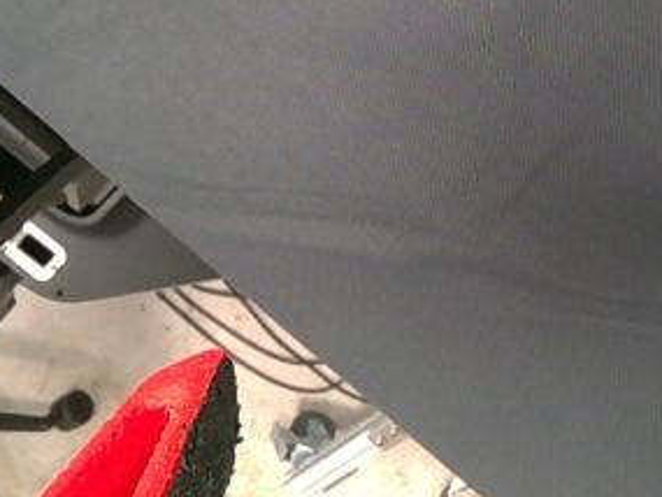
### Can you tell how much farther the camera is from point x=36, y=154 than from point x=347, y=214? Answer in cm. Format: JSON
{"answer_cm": 57.3}

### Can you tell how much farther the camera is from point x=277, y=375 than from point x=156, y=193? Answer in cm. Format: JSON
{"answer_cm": 125.7}

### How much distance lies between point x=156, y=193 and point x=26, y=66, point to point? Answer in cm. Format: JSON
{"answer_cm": 4.8}

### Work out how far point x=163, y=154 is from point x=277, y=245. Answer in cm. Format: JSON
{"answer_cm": 4.0}

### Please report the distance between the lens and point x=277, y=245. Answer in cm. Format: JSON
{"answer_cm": 25.5}

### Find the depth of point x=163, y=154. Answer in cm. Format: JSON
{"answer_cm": 24.7}

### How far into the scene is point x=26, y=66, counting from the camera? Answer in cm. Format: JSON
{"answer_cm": 24.1}

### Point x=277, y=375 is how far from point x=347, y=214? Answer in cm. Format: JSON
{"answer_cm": 128.8}

